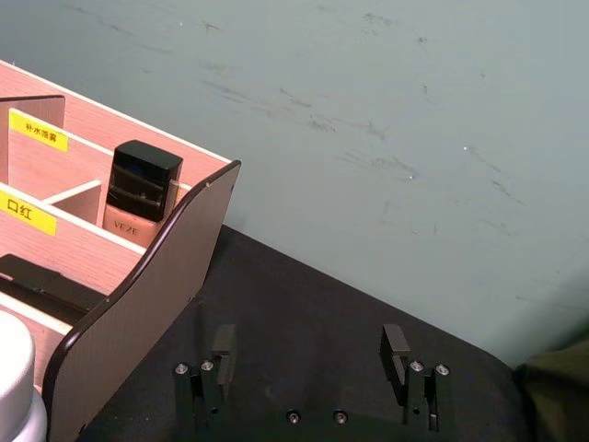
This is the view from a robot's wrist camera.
**Question:** From the camera's point of view, is the spot at (216, 204) or the spot at (371, 99) farther away?
[A] the spot at (216, 204)
[B] the spot at (371, 99)
**Answer:** [B]

**Question:** What's the straight distance from the spot at (371, 99) over to the spot at (101, 368)?
[A] 347 millimetres
[B] 237 millimetres
**Answer:** [A]

**Question:** If you measured straight from the spot at (226, 364) to the spot at (216, 204) with a ruler, what would you get?
[A] 161 millimetres
[B] 346 millimetres
**Answer:** [A]

**Question:** Need depth of the spot at (101, 368) from the camera.
[A] 200 millimetres
[B] 382 millimetres
[C] 729 millimetres
**Answer:** [A]

**Question:** Find the distance between the spot at (297, 203) and the camera.
[A] 695 millimetres
[B] 460 millimetres
**Answer:** [B]

**Question:** Tell me how much more distant the spot at (493, 309) is than the spot at (226, 364).
[A] 300 millimetres
[B] 180 millimetres
**Answer:** [A]

